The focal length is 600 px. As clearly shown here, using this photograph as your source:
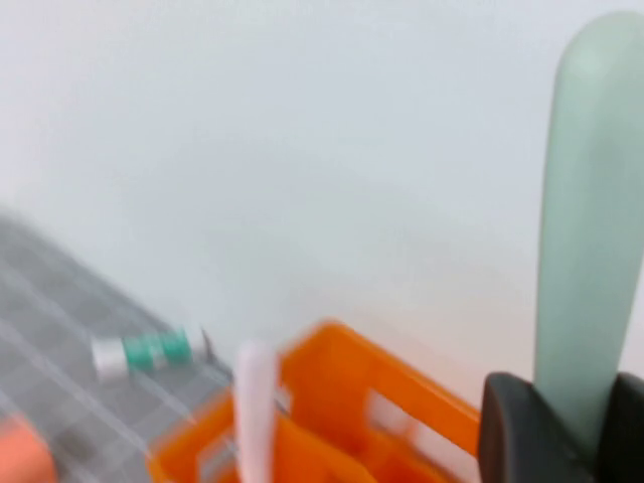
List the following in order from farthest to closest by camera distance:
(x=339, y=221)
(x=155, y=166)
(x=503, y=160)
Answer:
(x=155, y=166) → (x=339, y=221) → (x=503, y=160)

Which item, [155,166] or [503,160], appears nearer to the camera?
[503,160]

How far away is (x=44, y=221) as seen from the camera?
0.558 metres

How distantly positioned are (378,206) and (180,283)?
0.196 metres

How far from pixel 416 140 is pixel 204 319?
23.8 centimetres

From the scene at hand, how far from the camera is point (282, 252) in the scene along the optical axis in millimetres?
387

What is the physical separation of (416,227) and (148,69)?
200mm

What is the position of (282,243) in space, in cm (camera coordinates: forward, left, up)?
(38.4, 2.0, 0.3)

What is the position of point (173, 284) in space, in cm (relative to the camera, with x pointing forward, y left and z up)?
(47.0, 10.8, -2.8)

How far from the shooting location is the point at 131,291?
1.683ft

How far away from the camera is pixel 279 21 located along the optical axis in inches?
12.60

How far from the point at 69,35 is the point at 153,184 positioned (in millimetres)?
115

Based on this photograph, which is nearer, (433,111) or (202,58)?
(433,111)

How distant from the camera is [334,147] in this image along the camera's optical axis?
13.13 inches

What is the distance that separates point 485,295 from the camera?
0.320 metres

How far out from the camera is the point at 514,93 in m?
0.270

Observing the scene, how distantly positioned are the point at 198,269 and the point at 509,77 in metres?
0.262

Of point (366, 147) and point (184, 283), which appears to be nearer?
point (366, 147)

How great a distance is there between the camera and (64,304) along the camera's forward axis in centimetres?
49.2

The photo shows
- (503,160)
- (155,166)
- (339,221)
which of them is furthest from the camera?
(155,166)

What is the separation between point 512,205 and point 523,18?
84 mm

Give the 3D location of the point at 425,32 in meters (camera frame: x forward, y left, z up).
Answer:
(0.282, -0.052, 0.100)

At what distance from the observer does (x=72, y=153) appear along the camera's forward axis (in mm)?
482
